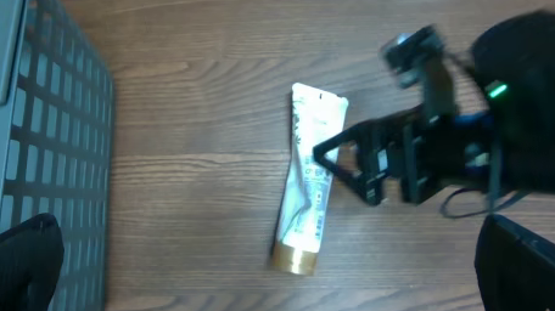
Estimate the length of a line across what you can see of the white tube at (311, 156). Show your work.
Real span ≈ 20.7 cm
Endpoints: (298, 273), (320, 90)
Span in the image = √((320 − 298)² + (273 − 90)²) = 184 px
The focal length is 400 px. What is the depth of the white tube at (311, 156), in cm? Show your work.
Distance = focal length × real span / span in the image = 400 × 20.7 / 184 = 45.0 cm
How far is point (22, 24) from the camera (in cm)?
24.6
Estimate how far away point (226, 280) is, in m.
0.45
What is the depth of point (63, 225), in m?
0.34
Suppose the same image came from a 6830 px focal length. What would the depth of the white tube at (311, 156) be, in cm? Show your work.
Distance = focal length × real span / span in the image = 6830 × 20.7 / 184 = 768.4 cm
